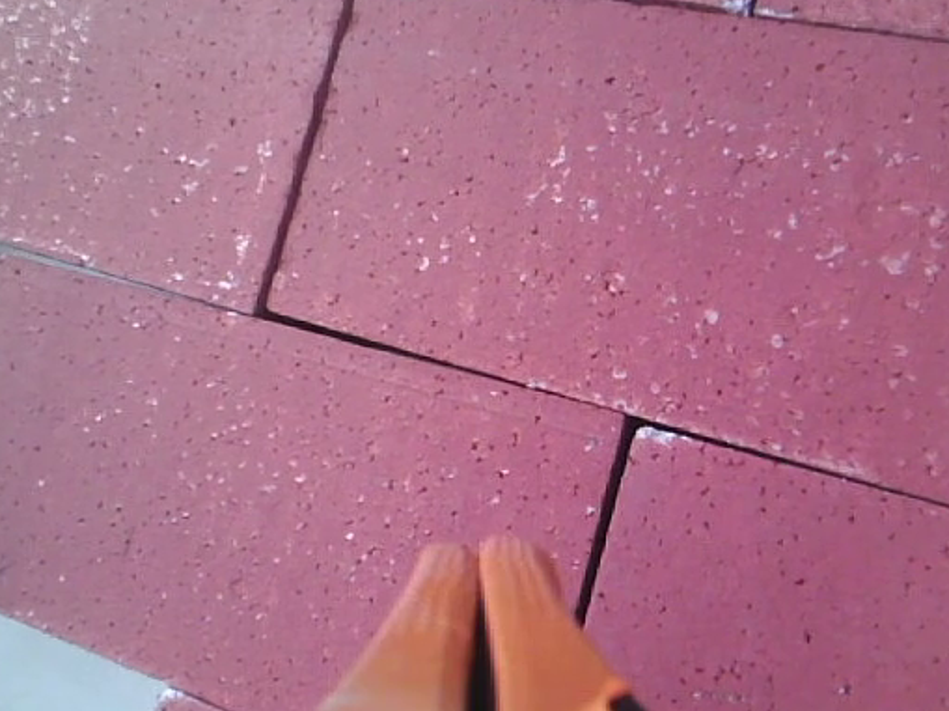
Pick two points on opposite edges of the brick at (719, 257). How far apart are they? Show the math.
Actual size: about 11.6 cm
Opposite edges: (674, 424), (783, 24)
Size in pixels = sqrt((783 - 674)^2 + (424 - 24)^2) = 415 px
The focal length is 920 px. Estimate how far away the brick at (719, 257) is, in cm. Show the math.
Depth = focal length * actual size / size in pixels = 920 * 11.6 / 415 = 25.7 cm
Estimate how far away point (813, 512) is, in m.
0.24
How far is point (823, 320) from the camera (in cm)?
24.8
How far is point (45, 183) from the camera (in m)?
0.33
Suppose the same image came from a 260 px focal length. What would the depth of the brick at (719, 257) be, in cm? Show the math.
Depth = focal length * actual size / size in pixels = 260 * 11.6 / 415 = 7.3 cm
